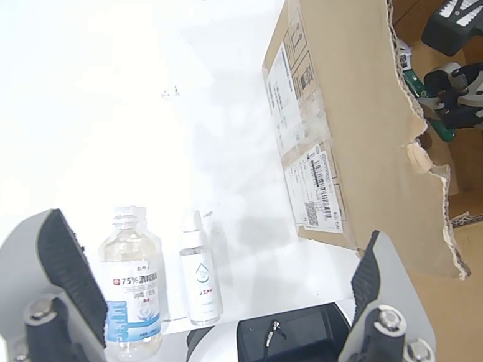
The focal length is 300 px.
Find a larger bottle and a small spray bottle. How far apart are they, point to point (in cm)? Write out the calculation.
Larger bottle: pixel (129, 254), depth: about 34.5 cm
Small spray bottle: pixel (203, 301), depth: about 36.1 cm
Gap in the image plane: about 10.5 cm
Depth gap = 36.1 - 34.5 = 1.6 cm
Straight-line distance = sqrt(gap in the image plane^2 + depth gap^2) = sqrt(10.5^2 + 1.6^2) = 10.6 cm
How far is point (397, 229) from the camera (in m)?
0.161
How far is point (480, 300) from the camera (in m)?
0.207
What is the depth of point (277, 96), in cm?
34.6
